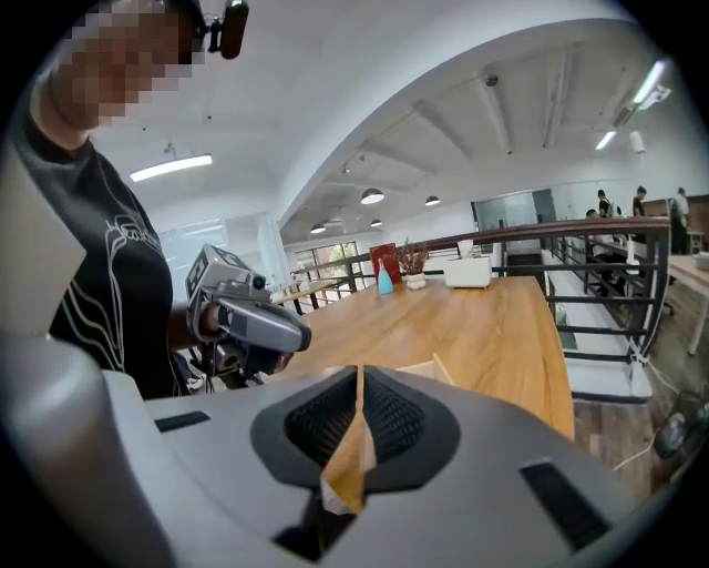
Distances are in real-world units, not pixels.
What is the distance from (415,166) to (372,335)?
17.951 feet

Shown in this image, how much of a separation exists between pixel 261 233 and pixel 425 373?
381.8 centimetres

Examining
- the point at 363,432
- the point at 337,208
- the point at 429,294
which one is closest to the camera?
the point at 363,432

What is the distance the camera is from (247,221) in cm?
296.9

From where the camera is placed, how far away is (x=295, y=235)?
559.2cm

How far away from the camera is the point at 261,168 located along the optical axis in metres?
2.96

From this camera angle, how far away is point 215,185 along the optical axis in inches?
97.74

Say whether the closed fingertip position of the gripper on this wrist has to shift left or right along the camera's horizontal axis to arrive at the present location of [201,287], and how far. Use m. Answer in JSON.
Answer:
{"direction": "left", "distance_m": 0.171}

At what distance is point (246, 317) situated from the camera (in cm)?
14.5

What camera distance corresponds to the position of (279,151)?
2.54 meters

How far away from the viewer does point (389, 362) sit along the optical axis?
0.37 m

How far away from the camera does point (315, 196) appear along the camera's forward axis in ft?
17.14

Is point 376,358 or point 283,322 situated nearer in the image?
point 283,322

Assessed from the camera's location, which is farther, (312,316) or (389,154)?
(389,154)

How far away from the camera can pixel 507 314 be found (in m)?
0.40

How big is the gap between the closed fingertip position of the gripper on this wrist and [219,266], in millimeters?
188

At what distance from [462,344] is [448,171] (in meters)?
6.81

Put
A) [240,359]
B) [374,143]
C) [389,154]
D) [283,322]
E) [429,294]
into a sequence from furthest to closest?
[389,154] > [374,143] > [429,294] > [240,359] > [283,322]

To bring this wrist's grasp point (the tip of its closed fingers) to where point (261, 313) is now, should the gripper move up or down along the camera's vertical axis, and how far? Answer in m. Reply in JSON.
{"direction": "up", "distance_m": 0.023}

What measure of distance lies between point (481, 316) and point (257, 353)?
1.880 ft

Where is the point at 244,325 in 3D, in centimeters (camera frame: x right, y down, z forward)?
(-10.9, 4.2, 14.4)

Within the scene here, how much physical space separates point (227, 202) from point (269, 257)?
1451 millimetres

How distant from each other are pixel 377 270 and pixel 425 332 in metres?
0.68

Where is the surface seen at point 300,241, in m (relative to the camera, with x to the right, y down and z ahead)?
(-1.986, -1.516, 5.787)

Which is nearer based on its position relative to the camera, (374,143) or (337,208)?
(374,143)

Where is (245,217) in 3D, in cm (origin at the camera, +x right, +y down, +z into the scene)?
(-224.9, -133.0, 292.7)

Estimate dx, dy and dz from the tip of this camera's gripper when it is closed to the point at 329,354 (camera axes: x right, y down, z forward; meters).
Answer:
(-0.069, 0.155, 0.358)
